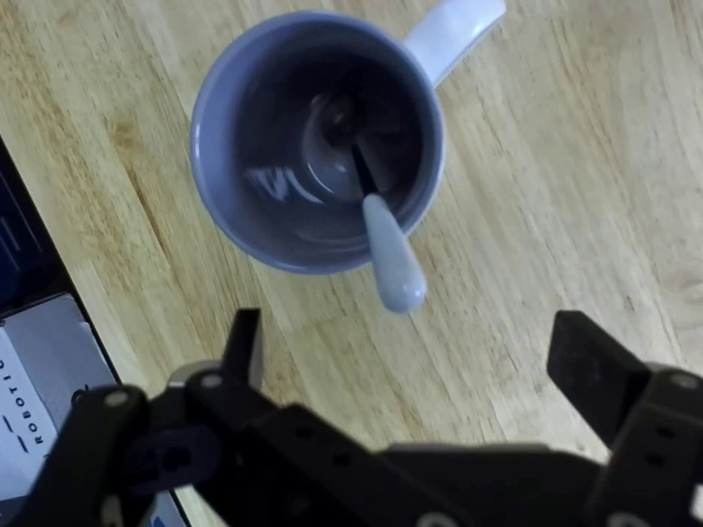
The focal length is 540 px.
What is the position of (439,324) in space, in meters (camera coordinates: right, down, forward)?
(0.050, 0.035, 0.314)

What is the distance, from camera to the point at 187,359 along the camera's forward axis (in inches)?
13.51

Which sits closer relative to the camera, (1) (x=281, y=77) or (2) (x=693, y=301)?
(1) (x=281, y=77)

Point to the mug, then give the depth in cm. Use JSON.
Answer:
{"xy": [269, 212], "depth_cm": 21.6}

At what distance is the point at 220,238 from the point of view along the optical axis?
32.1cm

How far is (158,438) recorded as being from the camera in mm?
107

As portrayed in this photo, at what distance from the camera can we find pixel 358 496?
0.076 m

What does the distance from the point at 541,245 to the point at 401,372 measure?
0.350 feet

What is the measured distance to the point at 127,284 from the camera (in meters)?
0.337

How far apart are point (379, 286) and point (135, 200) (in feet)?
0.752

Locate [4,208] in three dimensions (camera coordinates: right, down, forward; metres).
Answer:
(-0.406, -0.064, 0.600)

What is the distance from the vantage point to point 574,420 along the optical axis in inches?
12.43

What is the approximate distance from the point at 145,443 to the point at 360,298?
0.716 ft

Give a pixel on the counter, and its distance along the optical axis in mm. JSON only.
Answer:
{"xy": [571, 182], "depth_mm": 288}

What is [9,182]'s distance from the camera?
2.021 feet

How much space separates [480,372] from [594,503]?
246 mm

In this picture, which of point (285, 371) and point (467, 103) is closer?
point (467, 103)

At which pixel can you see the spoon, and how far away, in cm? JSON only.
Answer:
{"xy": [387, 241], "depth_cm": 16.0}

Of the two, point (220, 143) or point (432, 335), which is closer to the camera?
point (220, 143)

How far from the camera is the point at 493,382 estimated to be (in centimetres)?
31.7
